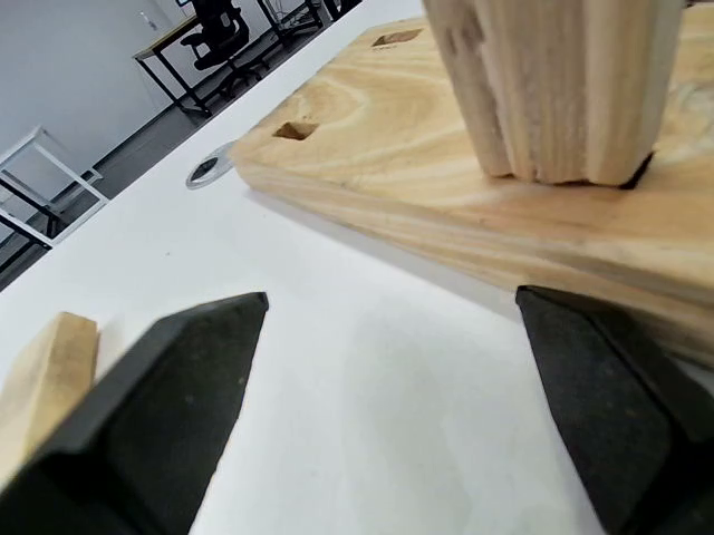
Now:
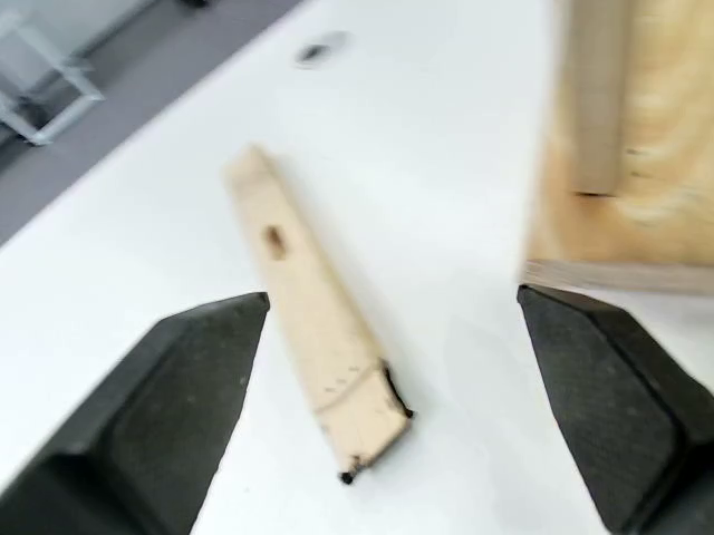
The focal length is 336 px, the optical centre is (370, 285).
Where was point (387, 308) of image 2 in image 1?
out of view
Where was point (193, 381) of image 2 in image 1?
on the gripper
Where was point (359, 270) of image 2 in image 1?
out of view
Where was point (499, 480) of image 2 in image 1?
out of view
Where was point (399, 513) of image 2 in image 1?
out of view
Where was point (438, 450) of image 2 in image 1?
out of view
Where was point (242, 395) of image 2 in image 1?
on the gripper
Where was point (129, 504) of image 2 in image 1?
on the gripper
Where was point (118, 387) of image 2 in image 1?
on the gripper
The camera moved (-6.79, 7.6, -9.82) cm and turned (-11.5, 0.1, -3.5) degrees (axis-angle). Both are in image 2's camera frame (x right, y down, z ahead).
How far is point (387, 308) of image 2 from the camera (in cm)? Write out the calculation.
Same point in image 1: out of view, so can't triangulate
Depth: about 19.5 cm
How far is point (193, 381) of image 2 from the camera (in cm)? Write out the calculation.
Same point in image 1: it moves with the camera, so can't triangulate
Depth: about 6.5 cm
